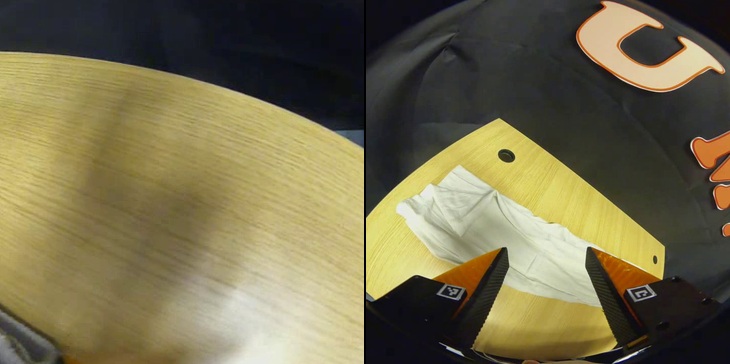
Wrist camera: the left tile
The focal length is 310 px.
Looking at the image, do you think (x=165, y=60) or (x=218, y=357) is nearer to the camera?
(x=218, y=357)

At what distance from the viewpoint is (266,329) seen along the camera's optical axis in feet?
0.486

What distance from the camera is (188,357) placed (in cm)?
14.0

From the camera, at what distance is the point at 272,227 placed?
0.171 meters

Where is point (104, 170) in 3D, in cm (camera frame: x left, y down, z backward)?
(4.6, -0.7, -18.0)

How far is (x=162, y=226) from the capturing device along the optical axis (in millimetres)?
167

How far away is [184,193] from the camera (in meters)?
0.176

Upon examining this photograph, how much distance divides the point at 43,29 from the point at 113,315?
48.2cm

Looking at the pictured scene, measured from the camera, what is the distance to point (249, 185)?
18.0 centimetres

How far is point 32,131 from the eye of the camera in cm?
19.1

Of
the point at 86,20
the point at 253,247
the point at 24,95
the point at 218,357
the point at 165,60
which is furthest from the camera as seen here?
the point at 165,60

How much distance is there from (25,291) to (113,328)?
58mm

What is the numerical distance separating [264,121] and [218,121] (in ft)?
0.109

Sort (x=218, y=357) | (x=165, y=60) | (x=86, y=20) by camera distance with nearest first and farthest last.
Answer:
1. (x=218, y=357)
2. (x=86, y=20)
3. (x=165, y=60)

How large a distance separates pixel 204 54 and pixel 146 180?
1.451ft

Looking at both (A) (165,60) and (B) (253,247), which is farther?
(A) (165,60)

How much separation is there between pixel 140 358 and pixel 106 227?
85 millimetres

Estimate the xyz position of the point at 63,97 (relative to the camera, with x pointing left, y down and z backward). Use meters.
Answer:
(0.079, -0.071, -0.204)

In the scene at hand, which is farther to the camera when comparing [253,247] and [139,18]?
[139,18]

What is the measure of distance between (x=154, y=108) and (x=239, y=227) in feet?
0.320

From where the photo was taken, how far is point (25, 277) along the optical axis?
15.0cm

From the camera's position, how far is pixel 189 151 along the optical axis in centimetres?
18.7

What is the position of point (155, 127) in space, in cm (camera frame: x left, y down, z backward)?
(1.5, -3.9, -19.4)
